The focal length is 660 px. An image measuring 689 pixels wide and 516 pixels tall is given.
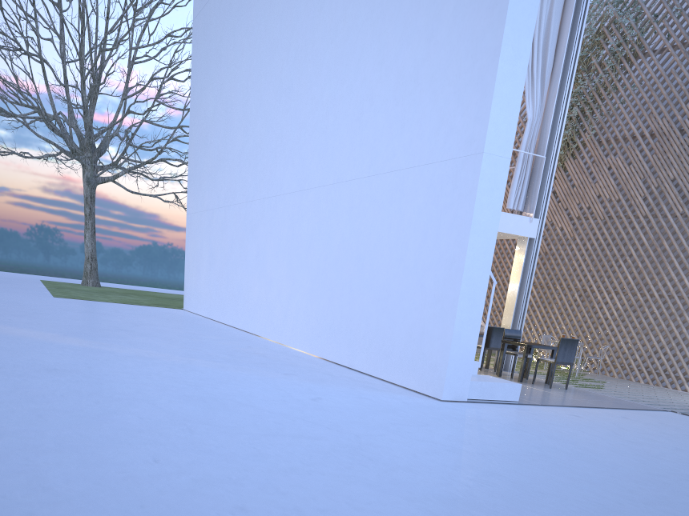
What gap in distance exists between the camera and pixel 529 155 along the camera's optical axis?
268 inches

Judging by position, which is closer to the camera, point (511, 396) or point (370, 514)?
point (370, 514)

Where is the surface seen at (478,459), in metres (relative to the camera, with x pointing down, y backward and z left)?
(0.77, -2.61, -0.55)

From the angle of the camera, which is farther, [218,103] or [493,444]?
[218,103]

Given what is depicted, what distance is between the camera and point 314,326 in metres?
6.13

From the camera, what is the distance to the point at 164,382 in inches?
143

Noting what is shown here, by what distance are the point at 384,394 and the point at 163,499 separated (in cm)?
259

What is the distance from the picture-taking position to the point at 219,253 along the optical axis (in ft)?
30.3

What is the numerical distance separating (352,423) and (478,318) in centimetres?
144

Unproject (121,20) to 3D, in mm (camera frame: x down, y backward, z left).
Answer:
(-4627, -16911, 4718)

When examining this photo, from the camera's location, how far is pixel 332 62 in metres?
6.36

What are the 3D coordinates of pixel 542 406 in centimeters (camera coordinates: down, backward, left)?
(94, -450, -136)

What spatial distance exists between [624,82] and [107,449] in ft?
25.3

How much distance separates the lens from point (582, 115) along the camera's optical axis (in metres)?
8.85

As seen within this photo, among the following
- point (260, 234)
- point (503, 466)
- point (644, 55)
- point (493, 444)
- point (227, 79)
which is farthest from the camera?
point (227, 79)

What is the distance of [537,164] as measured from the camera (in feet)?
22.3

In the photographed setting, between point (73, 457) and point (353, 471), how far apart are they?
917mm

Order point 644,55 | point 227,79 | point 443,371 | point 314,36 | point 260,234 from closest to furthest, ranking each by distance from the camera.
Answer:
point 443,371, point 314,36, point 260,234, point 644,55, point 227,79

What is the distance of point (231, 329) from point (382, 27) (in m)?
3.78

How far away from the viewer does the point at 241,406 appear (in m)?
3.21

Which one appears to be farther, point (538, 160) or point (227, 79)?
point (227, 79)

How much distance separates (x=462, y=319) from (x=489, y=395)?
1.90 ft

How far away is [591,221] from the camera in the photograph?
27.5 feet
